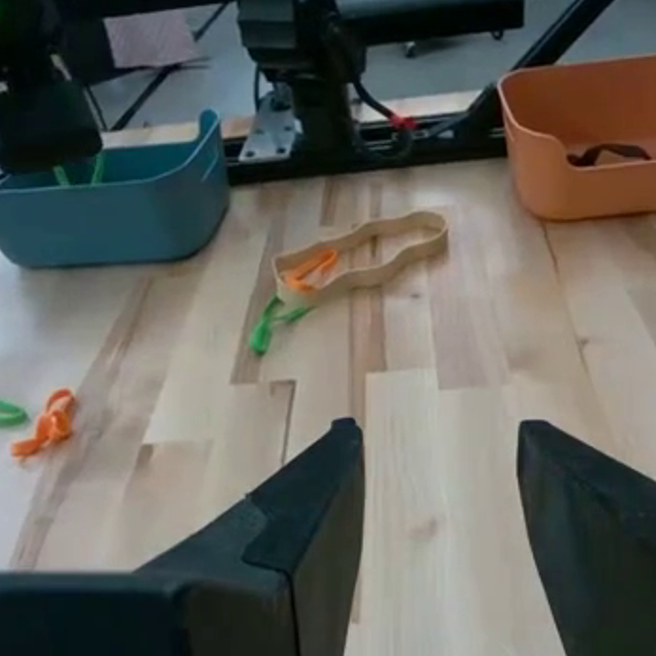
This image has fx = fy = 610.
- remaining stroke from the fingertips to the teal basket at (144, 218): 37.1 centimeters.
- gripper lateral delta to the teal basket at (144, 218): 19.6 centimeters left.
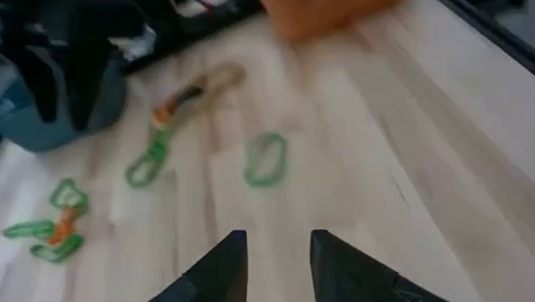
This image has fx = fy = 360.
- remaining stroke from the fingertips to the orange basket at (314, 5): 40.0 centimeters.
- gripper lateral delta to the orange basket at (314, 5): 7.2 centimeters right.
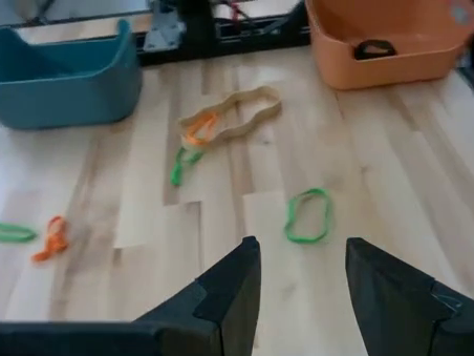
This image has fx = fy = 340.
- remaining stroke from the fingertips to the teal basket at (47, 85): 30.1 centimeters.
- gripper lateral delta to the teal basket at (47, 85): 26.7 centimeters left.
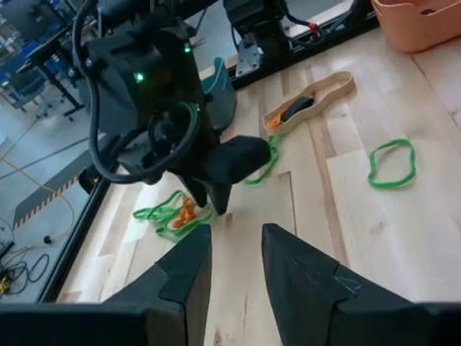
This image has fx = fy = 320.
- remaining stroke from the fingertips to the orange basket at (421, 23): 34.6 centimeters.
- gripper lateral delta to the orange basket at (421, 23): 25.6 centimeters right.
